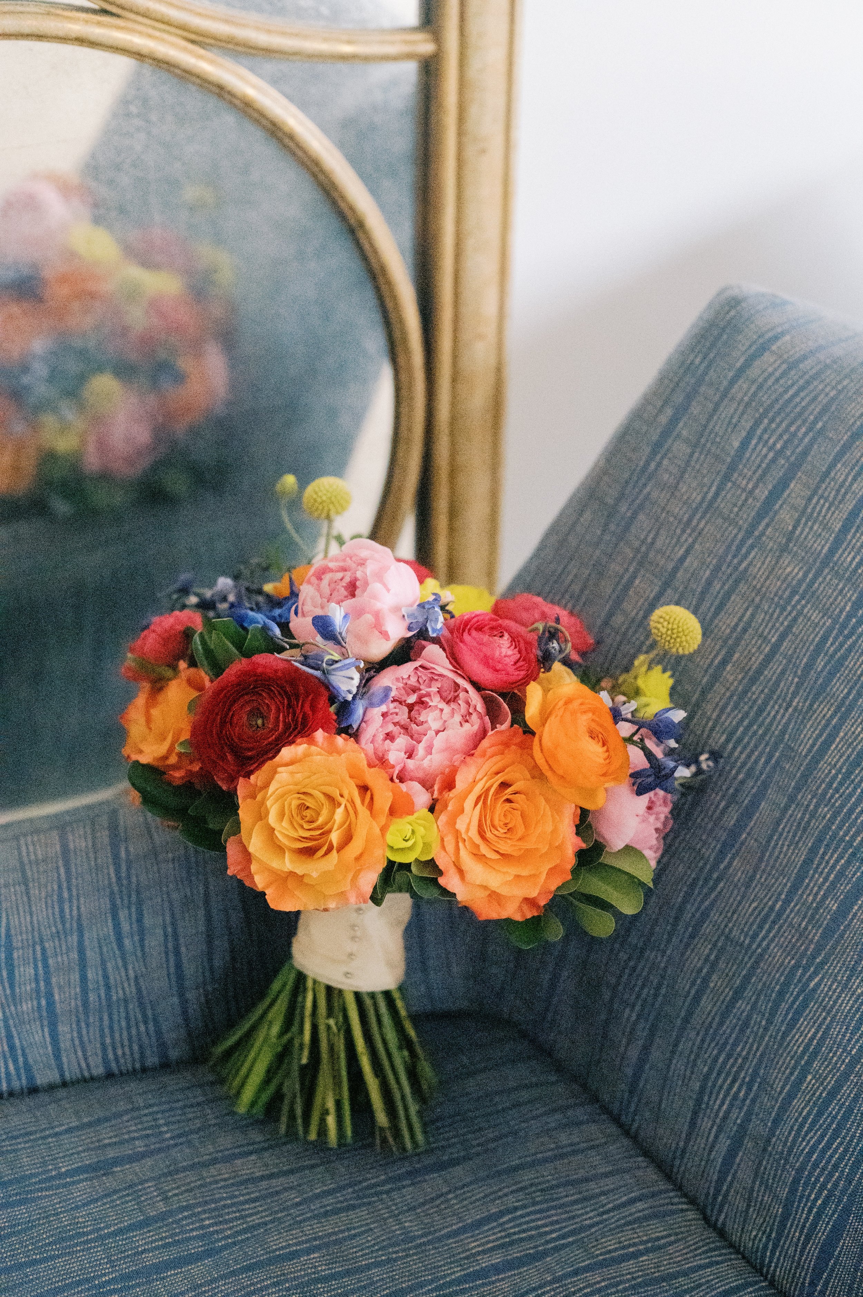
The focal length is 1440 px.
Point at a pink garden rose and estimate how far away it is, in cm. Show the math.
Position in the image: (425, 721)
Endpoints: (401, 784), (445, 654)
Size in the image = √((445 - 401)² + (784 - 654)²) = 137 px
Real size ≈ 6.8 cm
Depth = focal length × real size / size in the image = 1440 × 6.8 / 137 = 71.5 cm
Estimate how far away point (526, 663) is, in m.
0.725
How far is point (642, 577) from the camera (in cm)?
89.8
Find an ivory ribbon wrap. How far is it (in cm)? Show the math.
Position in the image: (355, 944)
Endpoints: (291, 955), (403, 937)
Size in the image = √((403 - 291)² + (955 - 937)²) = 113 px
Real size ≈ 6.4 cm
Depth = focal length × real size / size in the image = 1440 × 6.4 / 113 = 81.6 cm
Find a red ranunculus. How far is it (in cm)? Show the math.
Position in the image: (256, 716)
Endpoints: (195, 755), (316, 678)
Size in the image = √((316 - 195)² + (755 - 678)²) = 143 px
Real size ≈ 6.9 cm
Depth = focal length × real size / size in the image = 1440 × 6.9 / 143 = 69.5 cm
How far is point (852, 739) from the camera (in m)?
0.767
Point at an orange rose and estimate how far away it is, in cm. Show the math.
Position in the image: (504, 830)
Endpoints: (498, 731), (507, 917)
Size in the image = √((507 - 498)² + (917 - 731)²) = 186 px
Real size ≈ 9.0 cm
Depth = focal length × real size / size in the image = 1440 × 9.0 / 186 = 69.7 cm
